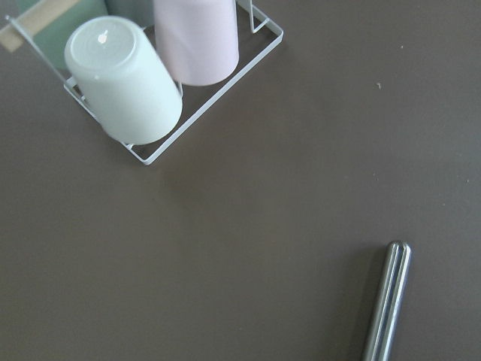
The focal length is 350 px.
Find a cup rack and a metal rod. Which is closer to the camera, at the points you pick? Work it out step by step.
Cup rack: pixel (261, 22), depth ≈ 42.4 cm
Metal rod: pixel (383, 323), depth ≈ 35.0 cm
Comparison: 35.0 < 42.4
Answer: metal rod
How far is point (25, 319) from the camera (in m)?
0.343
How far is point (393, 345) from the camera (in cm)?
35.2
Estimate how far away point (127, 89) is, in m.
0.245
